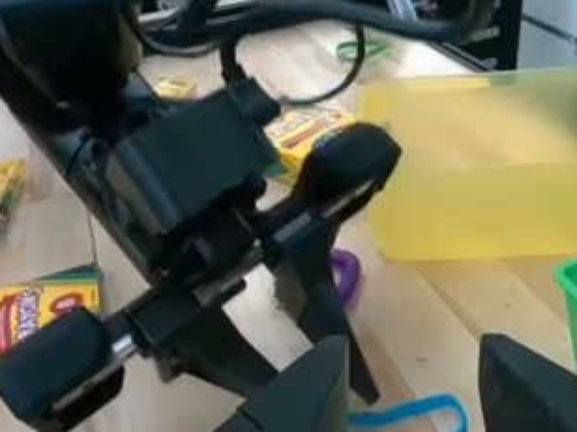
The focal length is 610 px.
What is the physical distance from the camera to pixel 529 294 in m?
0.318

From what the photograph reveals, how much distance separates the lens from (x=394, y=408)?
269 millimetres

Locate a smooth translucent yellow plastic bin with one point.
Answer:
(534, 154)

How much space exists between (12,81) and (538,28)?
3.500m

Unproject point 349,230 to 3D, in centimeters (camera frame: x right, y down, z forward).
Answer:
(4.0, 1.0, 39.3)

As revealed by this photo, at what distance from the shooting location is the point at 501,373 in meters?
0.088

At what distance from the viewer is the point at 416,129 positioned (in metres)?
0.434

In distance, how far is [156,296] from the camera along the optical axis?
0.241 meters

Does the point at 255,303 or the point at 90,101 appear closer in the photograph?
the point at 90,101

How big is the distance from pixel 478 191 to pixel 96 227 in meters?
0.266

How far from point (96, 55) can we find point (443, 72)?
43.5cm

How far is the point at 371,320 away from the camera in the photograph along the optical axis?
1.053 feet

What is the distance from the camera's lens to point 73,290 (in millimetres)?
367

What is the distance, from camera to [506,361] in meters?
0.088

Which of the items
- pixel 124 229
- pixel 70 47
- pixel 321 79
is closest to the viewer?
pixel 70 47

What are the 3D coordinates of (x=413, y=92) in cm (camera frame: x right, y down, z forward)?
(8.8, -8.6, 42.1)

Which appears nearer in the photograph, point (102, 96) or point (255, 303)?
point (102, 96)

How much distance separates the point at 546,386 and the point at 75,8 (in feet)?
0.615
